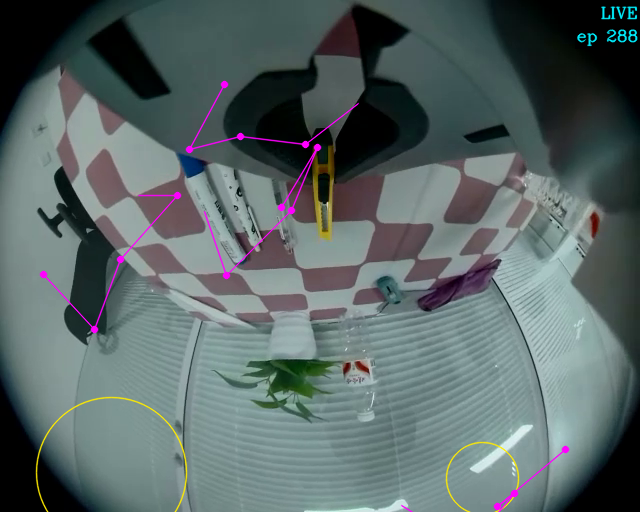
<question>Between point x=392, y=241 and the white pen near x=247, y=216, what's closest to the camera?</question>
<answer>Pretty sure it's the white pen near x=247, y=216.</answer>
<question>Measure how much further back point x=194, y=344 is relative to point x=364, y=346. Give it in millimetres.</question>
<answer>72 millimeters, approximately.</answer>
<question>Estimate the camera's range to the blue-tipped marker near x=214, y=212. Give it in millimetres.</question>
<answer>The depth is 116 millimeters.</answer>
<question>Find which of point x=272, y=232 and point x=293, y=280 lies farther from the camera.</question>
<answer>Looks like point x=293, y=280.</answer>
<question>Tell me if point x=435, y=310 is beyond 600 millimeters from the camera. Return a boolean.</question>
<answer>False</answer>
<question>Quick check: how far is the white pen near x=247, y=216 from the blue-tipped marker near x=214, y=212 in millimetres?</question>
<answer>~31 millimeters</answer>
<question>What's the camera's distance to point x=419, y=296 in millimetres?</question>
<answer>Estimated at 314 millimeters.</answer>
